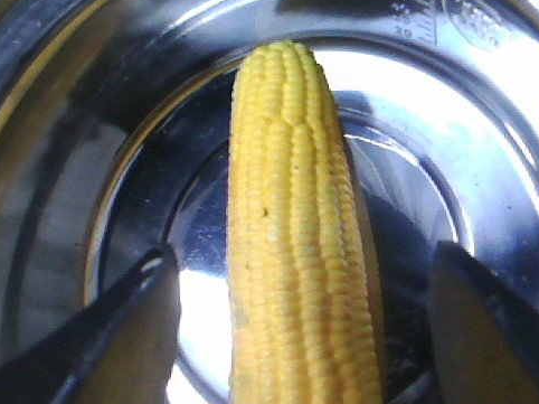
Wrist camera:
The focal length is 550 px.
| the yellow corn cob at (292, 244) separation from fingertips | 4.7 centimeters |
